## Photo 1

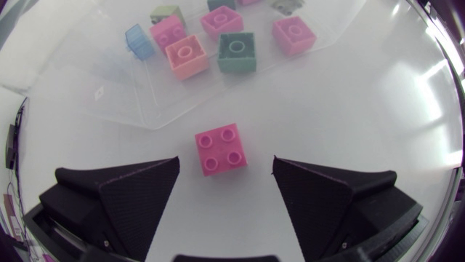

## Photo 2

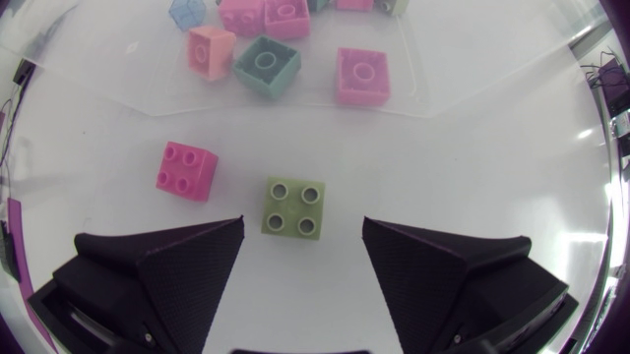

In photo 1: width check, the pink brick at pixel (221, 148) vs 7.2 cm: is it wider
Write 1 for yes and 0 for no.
0
